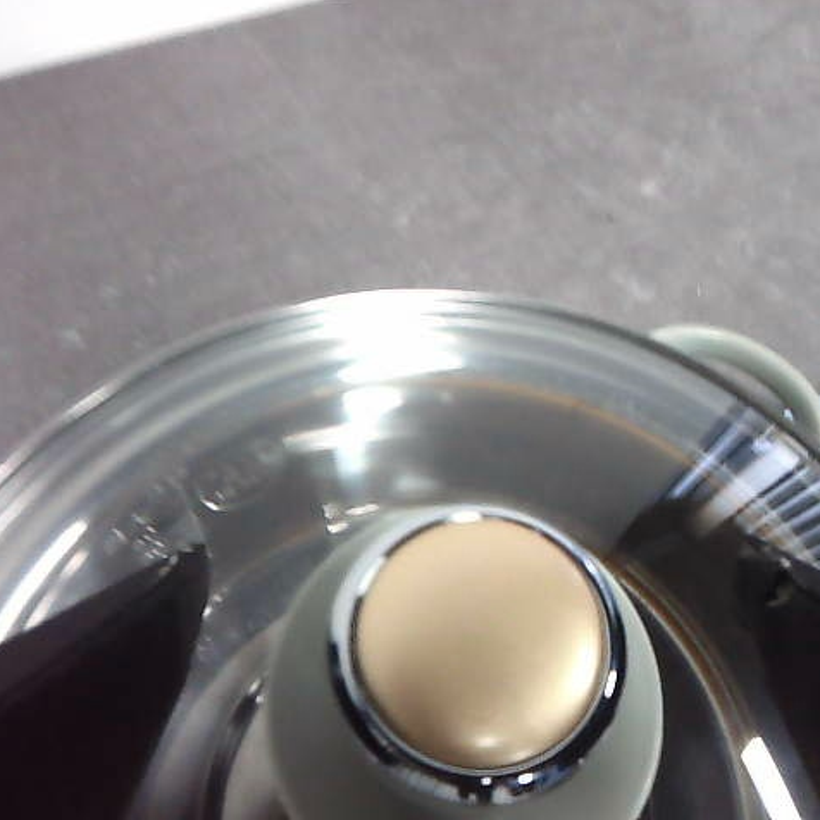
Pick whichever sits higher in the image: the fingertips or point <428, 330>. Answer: Point <428, 330>.
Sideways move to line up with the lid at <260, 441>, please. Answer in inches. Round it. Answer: 2 inches to the left.
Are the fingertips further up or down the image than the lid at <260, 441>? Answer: Down.
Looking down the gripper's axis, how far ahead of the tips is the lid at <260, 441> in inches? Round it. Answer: 3 inches.
